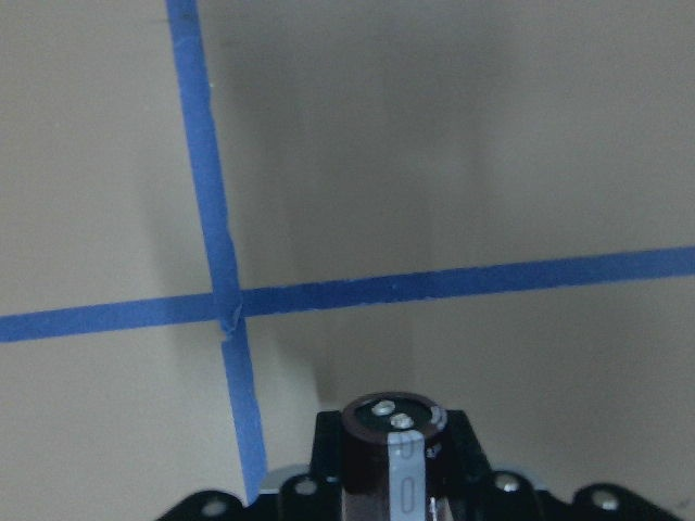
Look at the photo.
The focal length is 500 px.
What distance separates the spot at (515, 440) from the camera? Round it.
18 cm
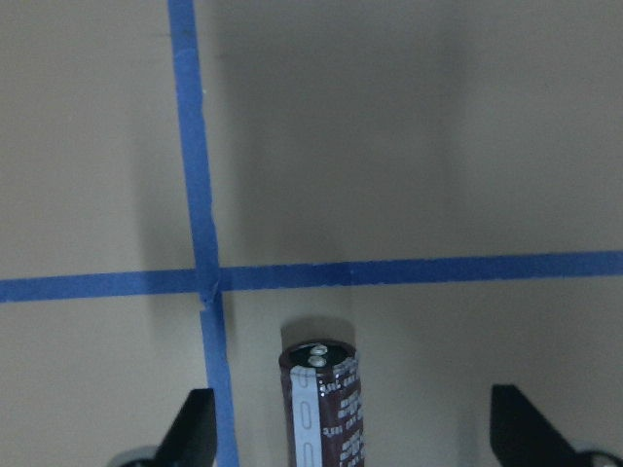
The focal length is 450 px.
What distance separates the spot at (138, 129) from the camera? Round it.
18 cm
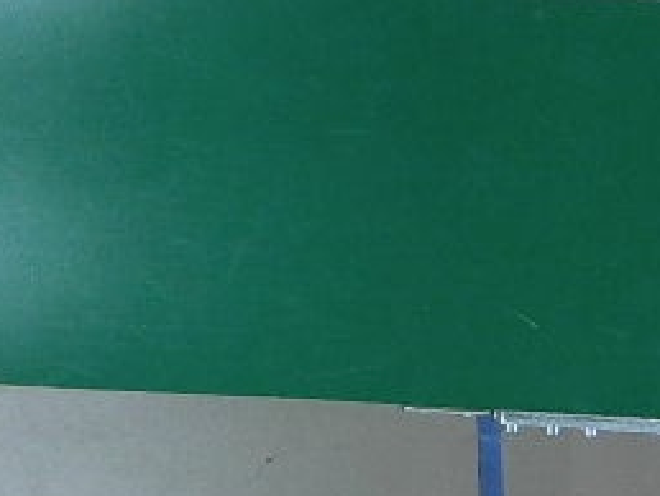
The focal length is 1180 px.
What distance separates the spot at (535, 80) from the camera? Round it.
42 cm
